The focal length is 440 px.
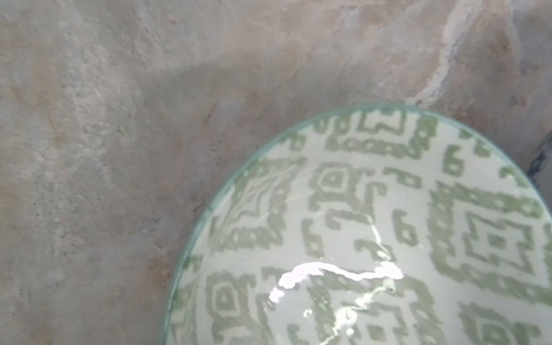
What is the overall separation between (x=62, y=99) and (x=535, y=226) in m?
0.148

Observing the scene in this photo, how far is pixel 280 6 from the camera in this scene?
0.175m

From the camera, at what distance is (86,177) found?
0.469 feet

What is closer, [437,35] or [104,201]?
[104,201]

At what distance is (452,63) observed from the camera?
0.656ft

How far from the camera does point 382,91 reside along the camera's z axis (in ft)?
0.614

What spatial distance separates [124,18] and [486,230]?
0.134 m

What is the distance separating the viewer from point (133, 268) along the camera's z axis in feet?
0.478

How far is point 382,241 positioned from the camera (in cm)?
16.2

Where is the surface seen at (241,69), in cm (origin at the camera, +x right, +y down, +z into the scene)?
(-1.4, -3.5, 16.7)

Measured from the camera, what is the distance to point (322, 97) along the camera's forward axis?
0.178 m

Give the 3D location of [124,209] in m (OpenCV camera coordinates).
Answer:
(-0.053, 0.012, 0.147)

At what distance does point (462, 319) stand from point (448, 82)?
91 mm

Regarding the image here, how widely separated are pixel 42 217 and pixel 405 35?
0.154 metres

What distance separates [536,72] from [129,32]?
0.173 metres

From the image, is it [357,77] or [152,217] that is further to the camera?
[357,77]

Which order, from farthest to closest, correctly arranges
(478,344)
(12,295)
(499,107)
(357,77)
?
1. (499,107)
2. (357,77)
3. (478,344)
4. (12,295)

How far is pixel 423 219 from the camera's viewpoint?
155 millimetres

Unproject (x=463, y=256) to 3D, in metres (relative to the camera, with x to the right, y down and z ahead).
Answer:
(0.059, 0.026, 0.153)

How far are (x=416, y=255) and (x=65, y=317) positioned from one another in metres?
0.122

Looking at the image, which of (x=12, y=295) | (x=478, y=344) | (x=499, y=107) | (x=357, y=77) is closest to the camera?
(x=12, y=295)

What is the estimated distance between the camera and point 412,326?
16.3cm

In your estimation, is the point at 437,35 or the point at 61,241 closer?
the point at 61,241
